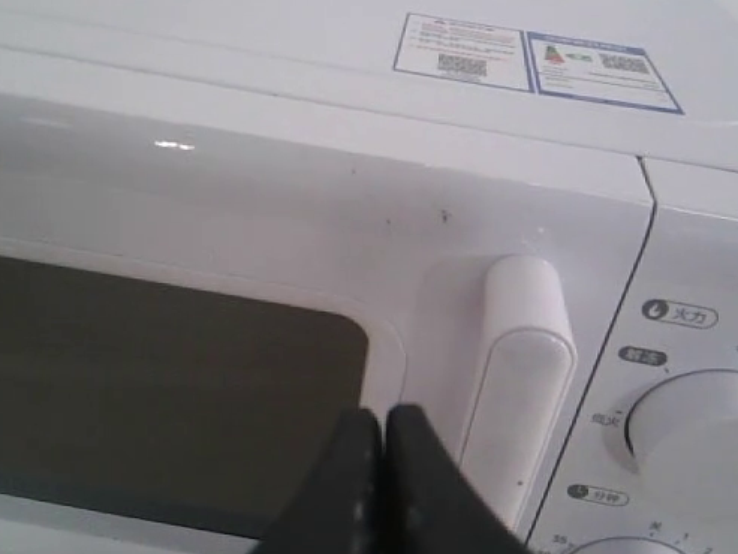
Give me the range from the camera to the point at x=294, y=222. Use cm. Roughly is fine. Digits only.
19
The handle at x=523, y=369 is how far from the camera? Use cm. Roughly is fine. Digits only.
17
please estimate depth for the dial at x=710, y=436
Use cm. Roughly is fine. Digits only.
19
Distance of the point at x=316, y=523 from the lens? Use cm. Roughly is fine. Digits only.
8
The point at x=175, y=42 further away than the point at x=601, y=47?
No
